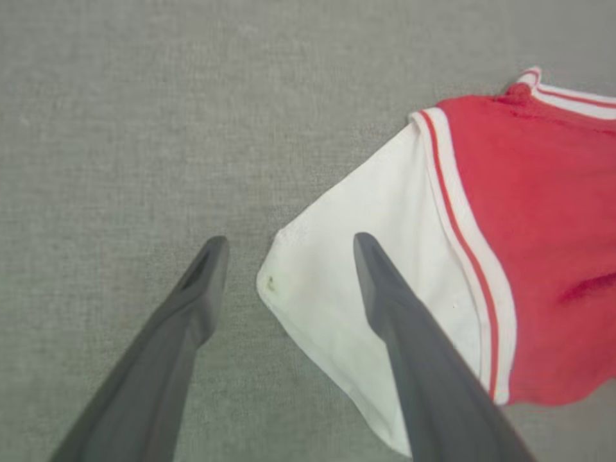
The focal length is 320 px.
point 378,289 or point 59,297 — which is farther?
point 59,297

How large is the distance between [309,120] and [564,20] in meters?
0.246

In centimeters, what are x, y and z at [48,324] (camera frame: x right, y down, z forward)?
(-11.2, 4.0, 13.3)

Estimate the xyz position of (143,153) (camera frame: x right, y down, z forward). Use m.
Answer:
(-0.081, -0.039, 0.153)

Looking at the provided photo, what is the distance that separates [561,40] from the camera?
0.232m

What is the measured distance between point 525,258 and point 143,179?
0.197 meters

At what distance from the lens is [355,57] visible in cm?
18.9

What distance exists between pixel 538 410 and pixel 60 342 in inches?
9.66

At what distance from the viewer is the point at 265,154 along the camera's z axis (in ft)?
0.538

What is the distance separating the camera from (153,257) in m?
0.145

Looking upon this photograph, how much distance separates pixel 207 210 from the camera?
0.502 feet

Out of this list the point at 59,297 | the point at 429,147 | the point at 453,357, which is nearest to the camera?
the point at 453,357

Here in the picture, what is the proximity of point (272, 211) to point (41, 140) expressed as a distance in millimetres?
117

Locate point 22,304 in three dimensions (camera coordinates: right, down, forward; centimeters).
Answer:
(-12.3, 3.2, 13.2)

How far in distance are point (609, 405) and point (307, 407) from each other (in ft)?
0.617

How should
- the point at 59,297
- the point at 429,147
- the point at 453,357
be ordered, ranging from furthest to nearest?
the point at 429,147, the point at 59,297, the point at 453,357

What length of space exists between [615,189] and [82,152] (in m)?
0.298

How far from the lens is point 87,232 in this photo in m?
0.141

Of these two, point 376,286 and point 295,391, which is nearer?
point 376,286

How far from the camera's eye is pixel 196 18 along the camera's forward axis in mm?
177

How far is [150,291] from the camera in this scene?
0.466 ft

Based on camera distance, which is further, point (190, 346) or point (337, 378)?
point (337, 378)

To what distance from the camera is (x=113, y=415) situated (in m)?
0.053
